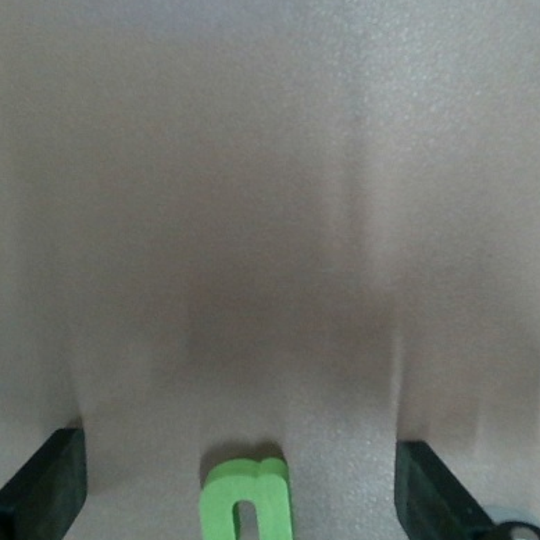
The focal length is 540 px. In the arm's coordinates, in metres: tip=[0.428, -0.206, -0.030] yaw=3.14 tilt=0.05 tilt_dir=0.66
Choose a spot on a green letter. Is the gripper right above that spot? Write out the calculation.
Green letter: at (274, 511)
Going straight down, the gripper lands at: (248, 459)
Error right in the image ≈ 0.010 m
Error up in the image ≈ 0.000 m
Image right, in the arm's axes = (cos(yaw), sin(yaw)) = (cos(3.14), sin(3.14)) = (-1.000, 0.002)
Image up, in the arm's axes = (-sin(yaw), cos(yaw)) = (-0.002, -1.000)
Move = error right × image right + error up × image up = 0.010 × (-1.000, 0.002) + 0.000 × (-0.002, -1.000) = (-0.010, 0.000) m
Goal = tip + move = (0.428, -0.206) + (-0.010, 0.000) = (0.418, -0.206) m
Distance to move = √((-0.010)² + 0.000²) = 0.010 m
Lined up (within 0.02 m)? 0.010 < 0.02, so yes
